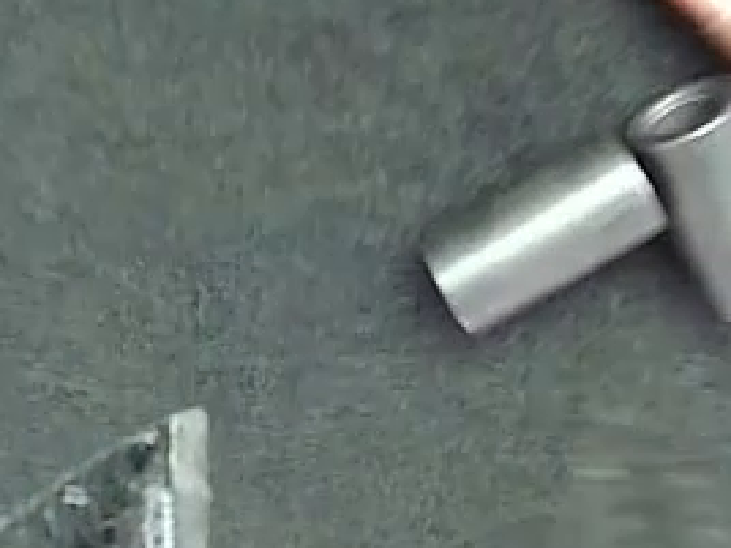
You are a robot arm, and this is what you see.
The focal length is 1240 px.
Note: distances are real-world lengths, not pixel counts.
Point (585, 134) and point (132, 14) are 7 centimetres apart.
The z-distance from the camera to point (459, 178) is 19 centimetres.
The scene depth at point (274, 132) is 18 centimetres.
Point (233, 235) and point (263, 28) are 3 centimetres apart.
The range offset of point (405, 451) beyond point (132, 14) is 3 centimetres.
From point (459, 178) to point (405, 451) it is 5 centimetres.
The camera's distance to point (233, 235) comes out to 18 centimetres.
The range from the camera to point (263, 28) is 17 centimetres.
